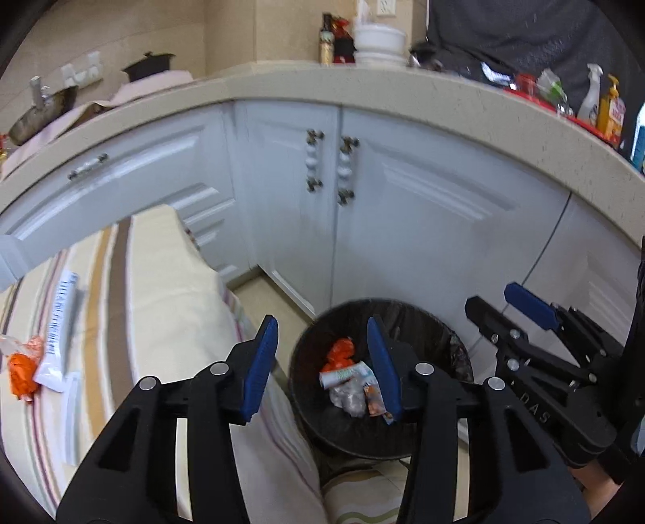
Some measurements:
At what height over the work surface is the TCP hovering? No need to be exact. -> To bring its tips level with the work surface, the hand must descend 5 centimeters.
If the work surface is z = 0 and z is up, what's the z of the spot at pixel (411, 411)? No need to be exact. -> Measured up from the work surface, the spot at pixel (411, 411) is at 8 centimeters.
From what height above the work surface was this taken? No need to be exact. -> The lens's height over the work surface is 16 centimeters.
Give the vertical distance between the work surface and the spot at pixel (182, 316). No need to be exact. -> Measured up from the work surface, the spot at pixel (182, 316) is at 0 centimeters.
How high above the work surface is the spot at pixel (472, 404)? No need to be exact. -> Measured up from the work surface, the spot at pixel (472, 404) is at 8 centimeters.
